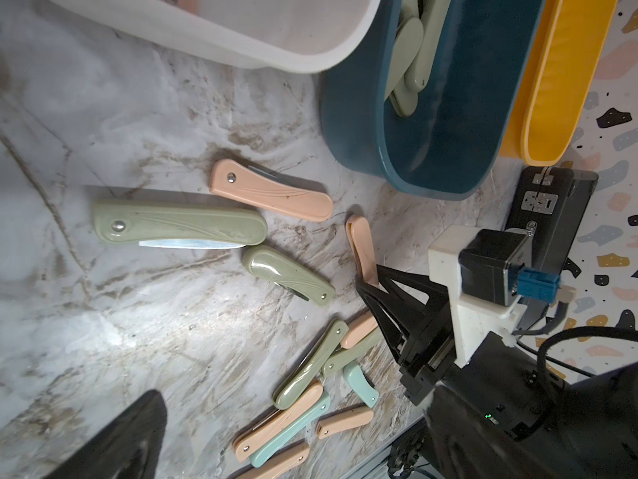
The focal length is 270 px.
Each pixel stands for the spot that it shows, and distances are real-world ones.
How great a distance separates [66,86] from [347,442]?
429 mm

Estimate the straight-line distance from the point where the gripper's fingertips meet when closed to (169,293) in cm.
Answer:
11.6

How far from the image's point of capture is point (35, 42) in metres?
0.105

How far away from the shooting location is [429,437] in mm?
491

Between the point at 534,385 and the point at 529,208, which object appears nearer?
the point at 534,385

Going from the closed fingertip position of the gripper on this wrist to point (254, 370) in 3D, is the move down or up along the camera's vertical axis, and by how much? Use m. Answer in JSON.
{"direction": "down", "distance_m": 0.052}

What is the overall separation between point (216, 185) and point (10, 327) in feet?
0.400

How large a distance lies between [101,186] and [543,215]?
557mm

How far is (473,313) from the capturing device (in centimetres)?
17.0

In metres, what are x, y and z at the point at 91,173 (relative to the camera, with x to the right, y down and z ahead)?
(-0.114, -0.031, 0.126)

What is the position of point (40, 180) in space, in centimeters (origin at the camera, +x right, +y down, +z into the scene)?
(-12.9, -2.6, 11.5)

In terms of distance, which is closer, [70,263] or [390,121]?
[70,263]

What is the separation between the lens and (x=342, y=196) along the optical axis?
0.237 metres

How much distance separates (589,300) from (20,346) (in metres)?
0.818

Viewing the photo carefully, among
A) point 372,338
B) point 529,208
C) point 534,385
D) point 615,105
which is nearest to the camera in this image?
point 534,385

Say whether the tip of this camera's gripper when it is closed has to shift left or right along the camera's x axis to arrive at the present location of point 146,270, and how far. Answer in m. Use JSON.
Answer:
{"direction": "left", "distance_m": 0.096}

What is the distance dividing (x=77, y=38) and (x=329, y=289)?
0.214 m

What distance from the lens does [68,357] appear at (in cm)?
13.7

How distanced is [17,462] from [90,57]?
0.207 m

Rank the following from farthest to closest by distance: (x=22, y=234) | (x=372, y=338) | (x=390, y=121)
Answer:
(x=372, y=338)
(x=390, y=121)
(x=22, y=234)

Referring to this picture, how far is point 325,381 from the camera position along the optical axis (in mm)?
292

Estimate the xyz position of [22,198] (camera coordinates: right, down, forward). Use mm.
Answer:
(-136, -18, 112)

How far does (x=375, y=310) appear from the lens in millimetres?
259

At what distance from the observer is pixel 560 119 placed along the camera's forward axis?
1.191 feet

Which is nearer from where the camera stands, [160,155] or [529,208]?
[160,155]

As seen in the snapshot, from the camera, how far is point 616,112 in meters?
0.529

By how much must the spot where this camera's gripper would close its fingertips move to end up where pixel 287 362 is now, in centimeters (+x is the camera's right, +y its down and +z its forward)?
(-2.3, 5.5, 15.4)
